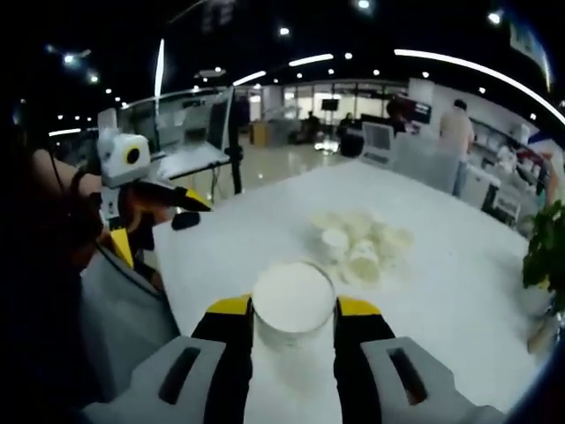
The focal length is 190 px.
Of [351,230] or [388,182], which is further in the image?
[388,182]

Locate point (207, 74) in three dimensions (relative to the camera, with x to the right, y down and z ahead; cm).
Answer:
(-246.6, -411.3, 393.0)

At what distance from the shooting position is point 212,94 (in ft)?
15.011

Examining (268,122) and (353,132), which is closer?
(353,132)

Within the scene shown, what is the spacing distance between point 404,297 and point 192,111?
20.897 ft

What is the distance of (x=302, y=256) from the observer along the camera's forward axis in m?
0.418

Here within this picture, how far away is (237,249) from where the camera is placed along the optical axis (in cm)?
43.5

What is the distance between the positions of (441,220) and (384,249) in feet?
1.444

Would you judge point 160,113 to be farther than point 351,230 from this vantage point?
Yes

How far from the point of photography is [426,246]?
43.1 cm

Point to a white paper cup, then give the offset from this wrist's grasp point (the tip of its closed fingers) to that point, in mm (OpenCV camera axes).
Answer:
[293, 305], offset (-10, -1, -23)

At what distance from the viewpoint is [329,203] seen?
0.641 metres

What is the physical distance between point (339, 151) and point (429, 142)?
13.766 ft

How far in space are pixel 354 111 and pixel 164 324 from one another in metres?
6.030

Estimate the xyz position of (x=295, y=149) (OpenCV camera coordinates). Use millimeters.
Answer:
(89, -1874, 5154)

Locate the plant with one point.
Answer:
(543,252)

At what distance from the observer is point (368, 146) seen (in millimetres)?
2156

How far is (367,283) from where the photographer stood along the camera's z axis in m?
0.344

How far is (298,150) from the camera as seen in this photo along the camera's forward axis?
5097 mm
